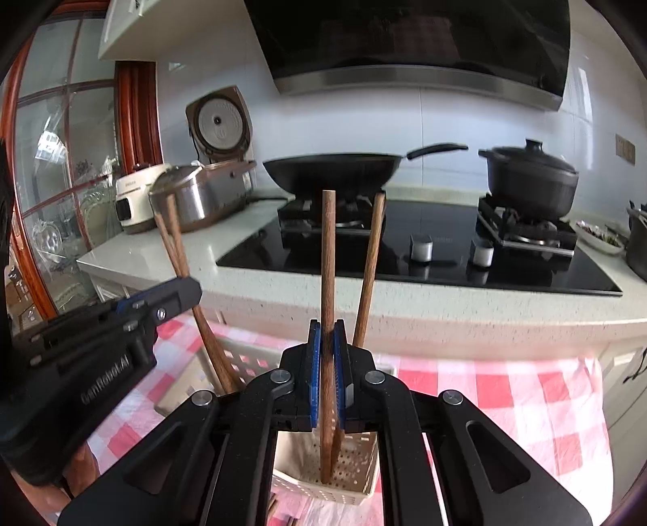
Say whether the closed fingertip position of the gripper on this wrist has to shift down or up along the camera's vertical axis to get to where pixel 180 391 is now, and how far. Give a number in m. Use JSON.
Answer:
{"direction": "down", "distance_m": 0.054}

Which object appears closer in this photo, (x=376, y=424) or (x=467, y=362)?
(x=376, y=424)

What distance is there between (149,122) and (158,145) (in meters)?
0.139

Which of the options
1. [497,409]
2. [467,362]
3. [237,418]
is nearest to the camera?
[237,418]

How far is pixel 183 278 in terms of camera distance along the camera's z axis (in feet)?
0.443

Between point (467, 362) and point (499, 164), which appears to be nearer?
point (467, 362)

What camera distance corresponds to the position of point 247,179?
2.449 ft

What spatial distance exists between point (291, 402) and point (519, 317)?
1.005 feet

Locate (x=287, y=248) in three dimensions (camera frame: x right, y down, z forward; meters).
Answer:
(-0.070, -0.035, 0.461)

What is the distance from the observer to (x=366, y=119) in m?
0.693

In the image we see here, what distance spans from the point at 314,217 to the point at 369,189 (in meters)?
0.128

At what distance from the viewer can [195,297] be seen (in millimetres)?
145

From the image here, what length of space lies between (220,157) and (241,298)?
0.715m

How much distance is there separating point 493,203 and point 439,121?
1.149 feet

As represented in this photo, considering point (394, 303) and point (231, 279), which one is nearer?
point (394, 303)

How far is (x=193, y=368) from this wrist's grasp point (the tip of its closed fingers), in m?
0.117

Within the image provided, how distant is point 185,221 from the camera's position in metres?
0.607

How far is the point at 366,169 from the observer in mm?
419

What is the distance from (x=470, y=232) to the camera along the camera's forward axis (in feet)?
1.539

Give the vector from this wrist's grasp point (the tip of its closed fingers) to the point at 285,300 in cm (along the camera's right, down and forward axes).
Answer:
(-5.3, 0.6, 19.5)

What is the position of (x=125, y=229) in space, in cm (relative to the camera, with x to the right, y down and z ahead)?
(-76.8, -14.8, 72.9)

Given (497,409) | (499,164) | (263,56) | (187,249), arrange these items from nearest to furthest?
(497,409) → (499,164) → (187,249) → (263,56)

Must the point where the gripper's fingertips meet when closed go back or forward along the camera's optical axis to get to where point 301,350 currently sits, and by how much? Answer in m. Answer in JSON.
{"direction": "back", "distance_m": 0.031}

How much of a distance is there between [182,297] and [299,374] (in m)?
0.094

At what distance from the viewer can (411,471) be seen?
0.129ft

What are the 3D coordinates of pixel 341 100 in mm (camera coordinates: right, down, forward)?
(55, -543, 681)

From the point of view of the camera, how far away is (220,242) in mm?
539
